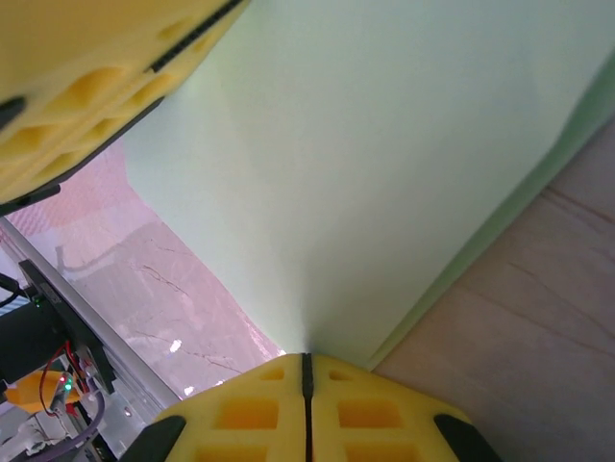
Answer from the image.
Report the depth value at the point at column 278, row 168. Roughly 7.3cm
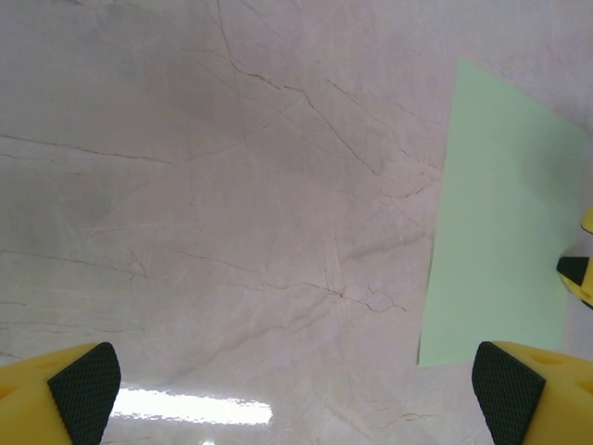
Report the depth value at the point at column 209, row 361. Roughly 15.4cm
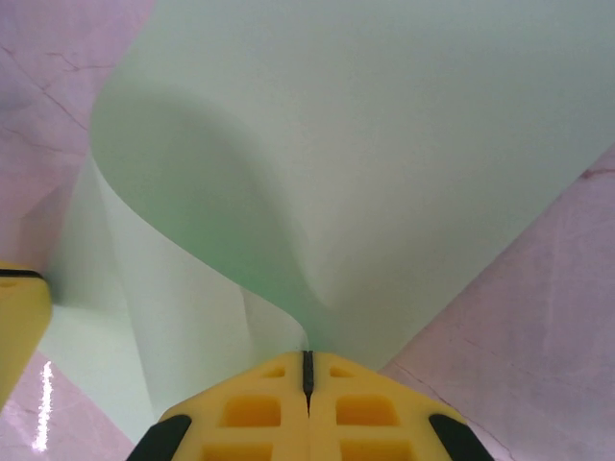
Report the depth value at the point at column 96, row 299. Roughly 12.2cm
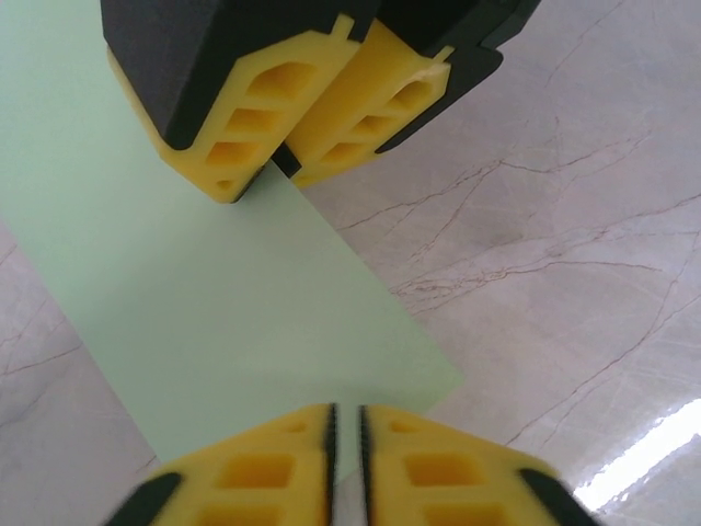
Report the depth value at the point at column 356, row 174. Roughly 15.1cm
